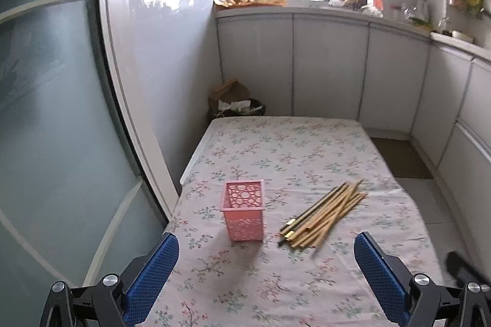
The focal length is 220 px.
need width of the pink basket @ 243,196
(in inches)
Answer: 2.8 in
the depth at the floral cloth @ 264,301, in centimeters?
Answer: 32.4 cm
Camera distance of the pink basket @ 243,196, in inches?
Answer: 16.9 in
